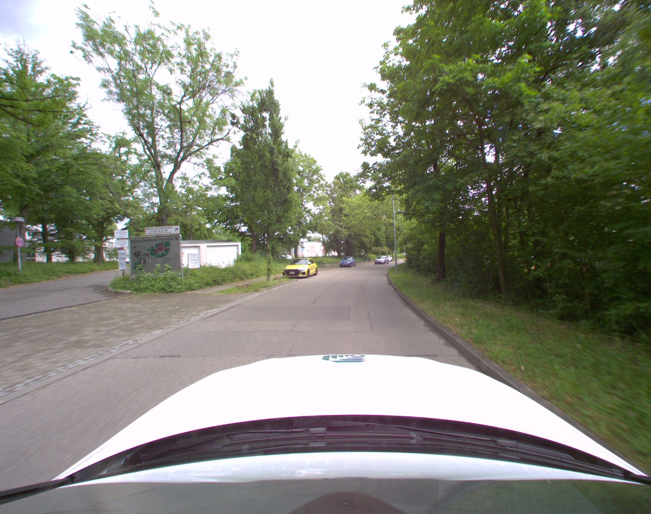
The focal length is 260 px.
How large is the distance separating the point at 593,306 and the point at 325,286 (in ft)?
34.3

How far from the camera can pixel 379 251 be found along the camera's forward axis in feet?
210

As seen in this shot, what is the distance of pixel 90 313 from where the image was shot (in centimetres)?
823

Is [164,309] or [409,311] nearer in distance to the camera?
[409,311]

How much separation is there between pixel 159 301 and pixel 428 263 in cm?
1462

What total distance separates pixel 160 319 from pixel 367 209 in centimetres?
2672

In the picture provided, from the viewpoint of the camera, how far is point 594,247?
458cm

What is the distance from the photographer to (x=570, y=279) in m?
4.97

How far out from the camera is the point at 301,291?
12.0 metres

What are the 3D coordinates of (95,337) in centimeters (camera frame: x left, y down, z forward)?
(464, 160, 562)

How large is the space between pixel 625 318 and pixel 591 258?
1047mm

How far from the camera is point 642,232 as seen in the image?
3.71m

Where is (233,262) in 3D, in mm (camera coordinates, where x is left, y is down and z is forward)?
(7322, 402, 21636)

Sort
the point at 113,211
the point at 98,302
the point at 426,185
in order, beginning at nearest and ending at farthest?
the point at 426,185, the point at 98,302, the point at 113,211

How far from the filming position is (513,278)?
840 centimetres

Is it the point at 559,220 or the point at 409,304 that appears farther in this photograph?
the point at 409,304

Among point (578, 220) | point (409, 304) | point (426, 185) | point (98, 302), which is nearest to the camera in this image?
point (578, 220)

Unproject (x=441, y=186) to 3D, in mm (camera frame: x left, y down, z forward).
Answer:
(-3220, -1934, 7074)

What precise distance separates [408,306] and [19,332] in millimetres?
9367

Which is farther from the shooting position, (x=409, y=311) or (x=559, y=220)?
(x=409, y=311)

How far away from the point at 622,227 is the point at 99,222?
131 ft

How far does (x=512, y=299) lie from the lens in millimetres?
7117

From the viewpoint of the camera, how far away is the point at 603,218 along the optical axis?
13.2 feet
